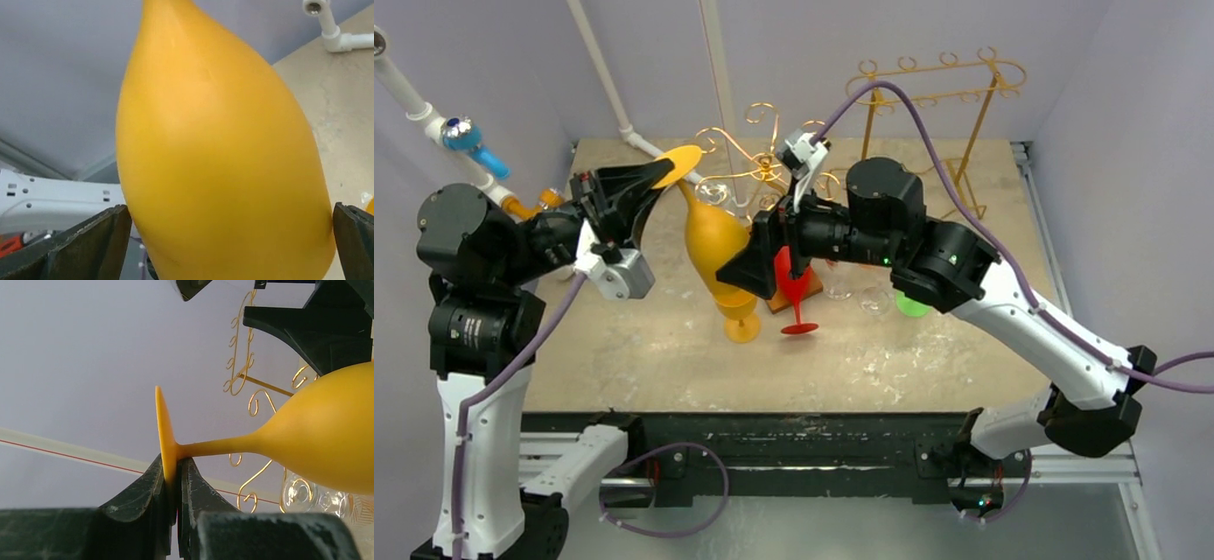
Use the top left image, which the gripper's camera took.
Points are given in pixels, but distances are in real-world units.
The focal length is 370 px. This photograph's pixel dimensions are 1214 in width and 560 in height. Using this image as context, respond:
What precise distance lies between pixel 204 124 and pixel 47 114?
0.696m

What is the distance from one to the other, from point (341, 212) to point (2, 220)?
39.3 centimetres

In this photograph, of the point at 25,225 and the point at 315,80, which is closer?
the point at 25,225

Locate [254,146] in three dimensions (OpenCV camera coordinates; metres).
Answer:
(0.021, 0.002, 0.111)

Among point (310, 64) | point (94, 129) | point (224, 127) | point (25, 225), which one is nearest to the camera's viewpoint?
point (224, 127)

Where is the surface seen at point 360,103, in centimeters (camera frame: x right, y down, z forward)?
(29.2, -6.2, 58.9)

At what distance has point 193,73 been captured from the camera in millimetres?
111

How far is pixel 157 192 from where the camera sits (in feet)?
0.384

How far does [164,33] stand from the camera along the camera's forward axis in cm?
11.3

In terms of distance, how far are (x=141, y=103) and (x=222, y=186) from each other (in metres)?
0.036

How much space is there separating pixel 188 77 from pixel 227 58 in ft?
0.046

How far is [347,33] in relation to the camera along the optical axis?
2.090 feet

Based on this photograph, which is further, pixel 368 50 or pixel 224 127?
pixel 368 50

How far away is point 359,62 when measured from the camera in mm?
627

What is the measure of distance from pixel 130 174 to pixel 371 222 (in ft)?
0.250

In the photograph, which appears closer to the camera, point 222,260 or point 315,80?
point 222,260

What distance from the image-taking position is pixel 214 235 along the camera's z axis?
11.7 centimetres

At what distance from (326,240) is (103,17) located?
1.920ft

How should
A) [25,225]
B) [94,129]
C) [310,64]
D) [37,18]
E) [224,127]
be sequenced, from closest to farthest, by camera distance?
1. [224,127]
2. [25,225]
3. [37,18]
4. [310,64]
5. [94,129]

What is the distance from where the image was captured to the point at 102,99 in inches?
29.56

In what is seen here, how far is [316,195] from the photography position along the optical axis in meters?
0.124

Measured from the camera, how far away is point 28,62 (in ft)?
2.167

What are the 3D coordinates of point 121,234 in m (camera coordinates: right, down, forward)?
(-0.023, 0.033, 0.136)
